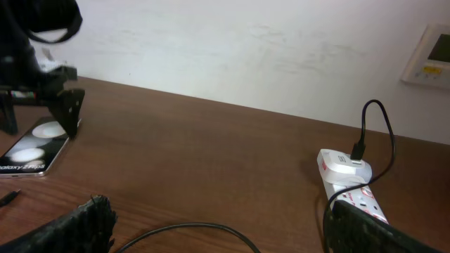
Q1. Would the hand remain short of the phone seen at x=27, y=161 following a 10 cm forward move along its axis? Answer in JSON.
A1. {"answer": true}

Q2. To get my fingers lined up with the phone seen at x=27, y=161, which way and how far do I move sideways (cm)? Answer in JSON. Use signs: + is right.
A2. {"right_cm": -29.0}

